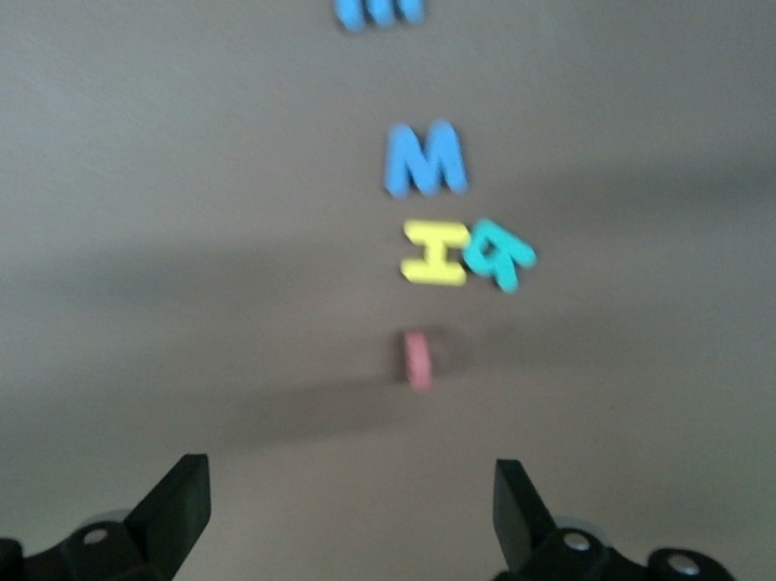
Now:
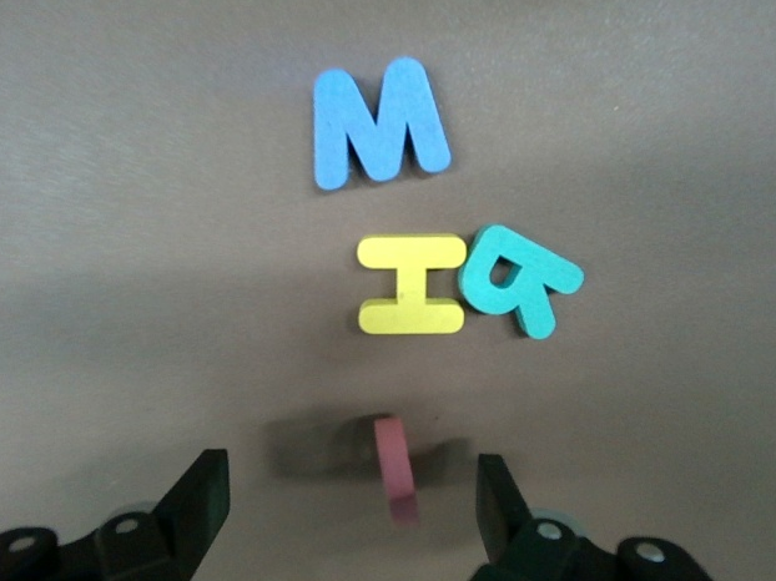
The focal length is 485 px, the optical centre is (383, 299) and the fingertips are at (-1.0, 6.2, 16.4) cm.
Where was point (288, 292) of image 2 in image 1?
[361, 253]
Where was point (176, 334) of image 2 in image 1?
[286, 276]
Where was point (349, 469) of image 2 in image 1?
[387, 363]
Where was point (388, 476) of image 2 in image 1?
[413, 368]
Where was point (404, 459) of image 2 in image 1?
[425, 358]
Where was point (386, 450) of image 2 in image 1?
[413, 353]
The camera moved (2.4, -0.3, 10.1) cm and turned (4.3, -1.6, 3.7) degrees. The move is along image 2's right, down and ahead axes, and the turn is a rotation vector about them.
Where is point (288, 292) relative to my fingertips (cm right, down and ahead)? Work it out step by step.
In image 1: (361, 253)
Lens distortion: small
Corrected for the turn = (361, 253) rotated by (-4.3, 1.6, -3.7) degrees = (373, 291)
Disparity in x = 373 - 288 = 85 px
Pixels from centre = 373 - 383 = -10 px
Depth = (focal length * move right - pixels from centre * move ahead) / disparity = (485 * 2.4 - (-10) * 10.1) / 85 = (1164 - (-101)) / 85 = 1265 / 85 = 14.9 cm
Right of the camera = (x - centre x) * depth / focal length = (288 - 383) * 14.9 / 485 = -2.9 cm
Down from the camera = (y - centre y) * depth / focal length = (292 - 299) * 14.9 / 485 = -0.2 cm
From the fingertips = (right, down, depth) - fingertips = (-2.9, -0.2, 14.9) - (-1.0, 6.2, 16.4) = (-1.9, -6.4, -1.5) cm
Between the fingers? no
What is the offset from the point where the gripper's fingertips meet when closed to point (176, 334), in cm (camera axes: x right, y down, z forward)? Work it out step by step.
In image 1: (286, 276)
Lens distortion: small
Corrected for the turn = (286, 276) rotated by (-4.3, 1.6, -3.7) degrees = (300, 318)
Disparity in x = 300 - 176 = 124 px
Pixels from centre = 300 - 383 = -83 px
Depth = (focal length * move right - pixels from centre * move ahead) / disparity = (485 * 2.4 - (-83) * 10.1) / 124 = (1164 - (-838.3)) / 124 = 2002.3 / 124 = 16.1 cm
Right of the camera = (x - centre x) * depth / focal length = (176 - 383) * 16.1 / 485 = -6.9 cm
Down from the camera = (y - centre y) * depth / focal length = (334 - 299) * 16.1 / 485 = 1.2 cm
From the fingertips = (right, down, depth) - fingertips = (-6.9, 1.2, 16.1) - (-1.0, 6.2, 16.4) = (-5.9, -5.0, -0.3) cm
Between the fingers? no
